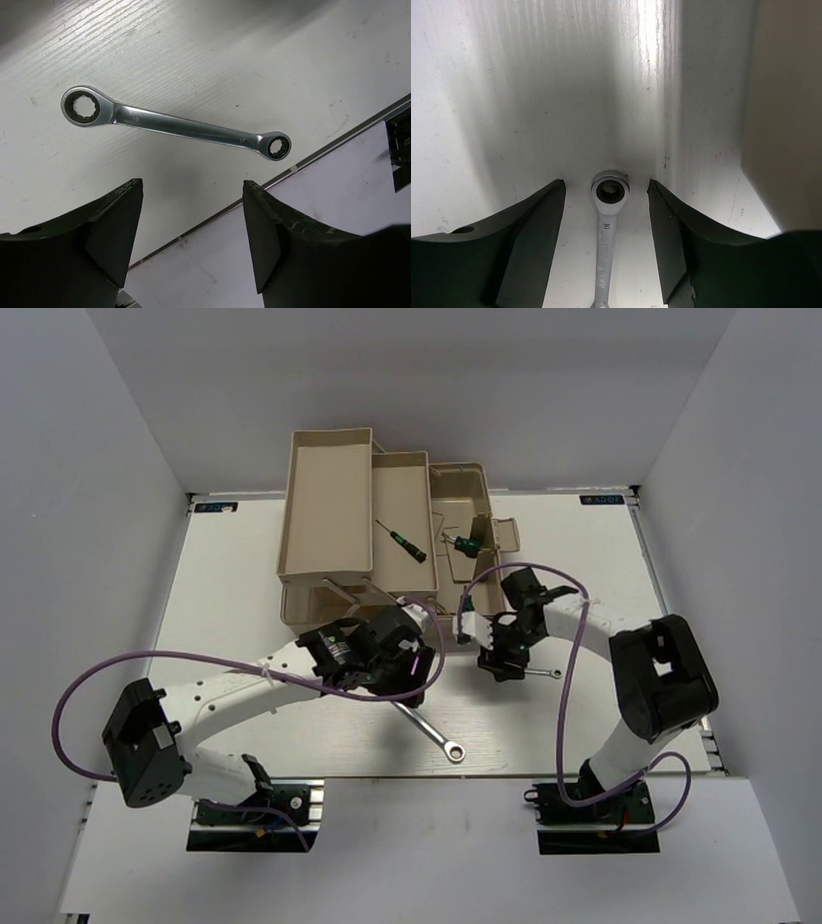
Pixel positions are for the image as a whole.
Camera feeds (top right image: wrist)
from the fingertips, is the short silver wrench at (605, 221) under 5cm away yep
